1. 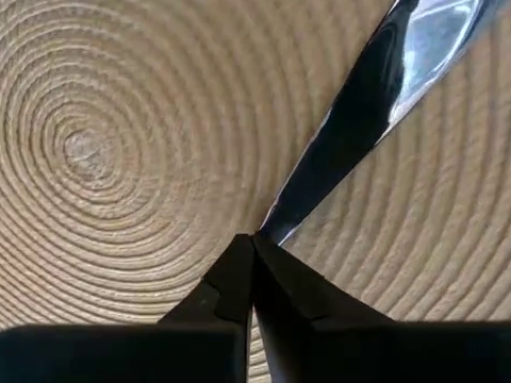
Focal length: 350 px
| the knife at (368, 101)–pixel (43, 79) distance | 9.3 cm |
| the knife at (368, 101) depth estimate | 8.7 cm |
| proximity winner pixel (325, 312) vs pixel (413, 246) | pixel (325, 312) |
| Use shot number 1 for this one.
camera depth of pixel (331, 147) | 9.2 cm |
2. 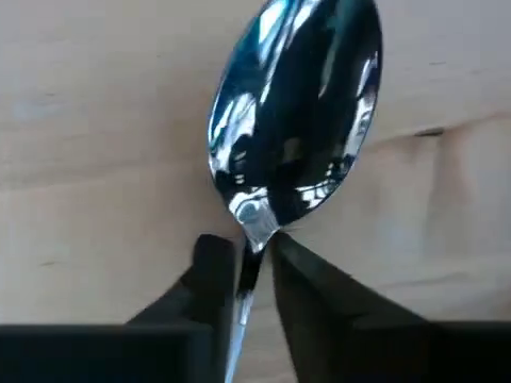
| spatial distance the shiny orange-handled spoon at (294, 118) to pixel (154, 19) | 4.6 cm |
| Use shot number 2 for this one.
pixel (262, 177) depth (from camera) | 8.9 cm |
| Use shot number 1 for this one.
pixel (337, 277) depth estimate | 10.6 cm |
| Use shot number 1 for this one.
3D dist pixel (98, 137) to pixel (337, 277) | 8.4 cm |
